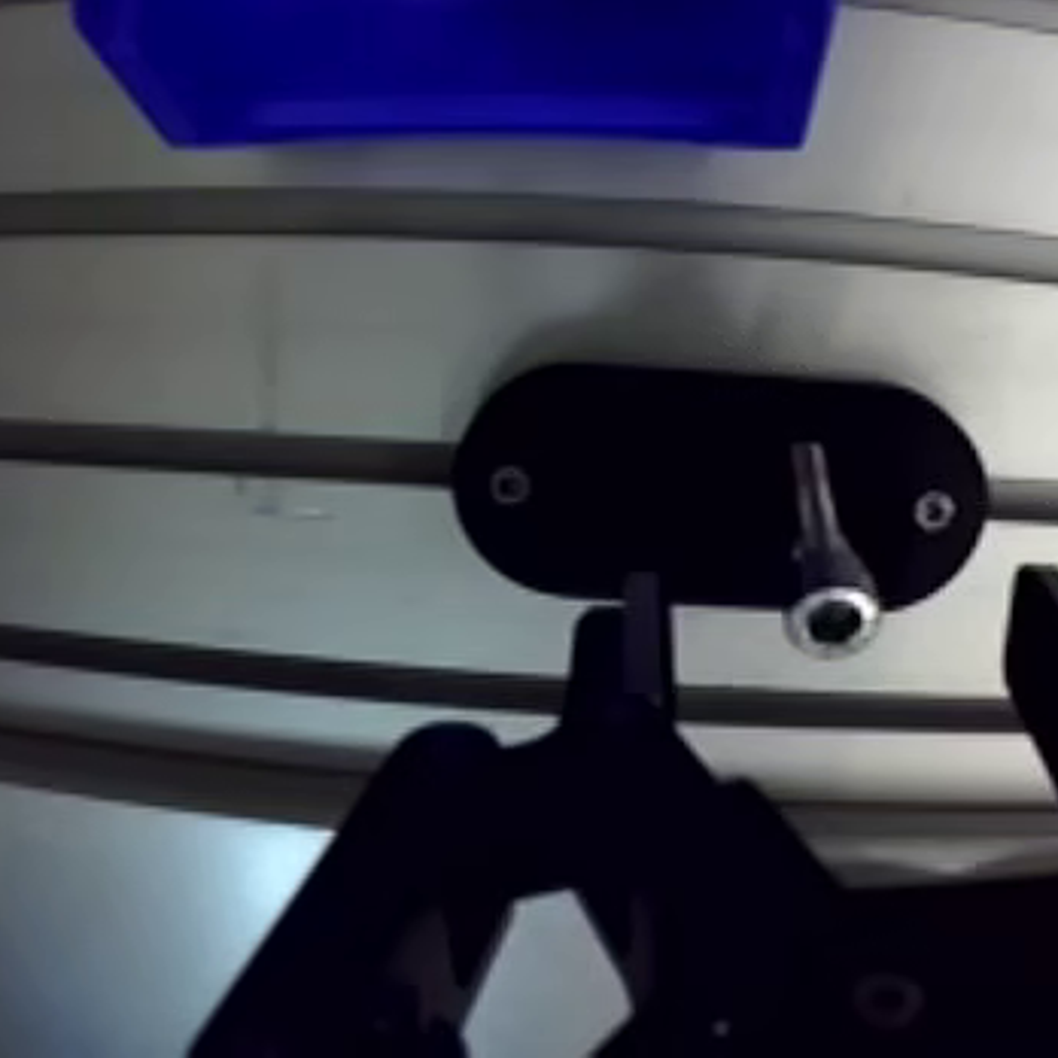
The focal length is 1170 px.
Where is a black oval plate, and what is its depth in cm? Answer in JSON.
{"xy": [636, 484], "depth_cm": 21.7}
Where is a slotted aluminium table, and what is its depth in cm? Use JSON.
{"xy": [120, 311], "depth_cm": 22.3}
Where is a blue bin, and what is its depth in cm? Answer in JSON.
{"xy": [460, 25], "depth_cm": 20.1}
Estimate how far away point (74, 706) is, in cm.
25.2
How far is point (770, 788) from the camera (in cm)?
25.5
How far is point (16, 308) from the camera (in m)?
0.223
